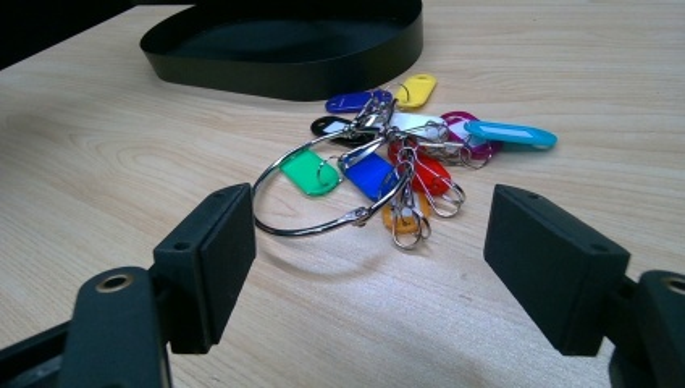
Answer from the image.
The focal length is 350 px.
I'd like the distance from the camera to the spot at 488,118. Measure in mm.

Depth: 210 millimetres.

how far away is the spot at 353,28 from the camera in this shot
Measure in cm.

It's 34.1 centimetres away.

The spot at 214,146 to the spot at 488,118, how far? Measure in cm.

It comes to 18.0 centimetres.

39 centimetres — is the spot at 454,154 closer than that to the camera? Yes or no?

Yes.

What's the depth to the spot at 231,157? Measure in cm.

That's 23.1 centimetres.

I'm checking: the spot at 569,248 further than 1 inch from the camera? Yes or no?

Yes.

